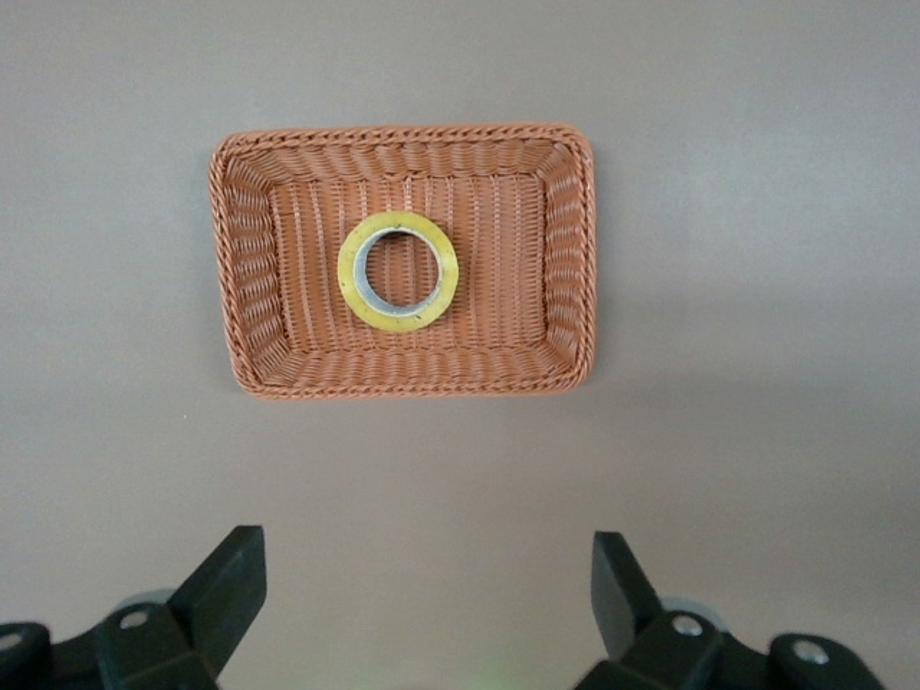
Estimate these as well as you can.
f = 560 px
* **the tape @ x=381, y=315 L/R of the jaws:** left
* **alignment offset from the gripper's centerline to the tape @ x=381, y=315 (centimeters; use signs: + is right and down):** (-6.8, -6.4)
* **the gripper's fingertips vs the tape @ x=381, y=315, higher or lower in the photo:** lower
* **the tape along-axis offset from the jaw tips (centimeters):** 36.8
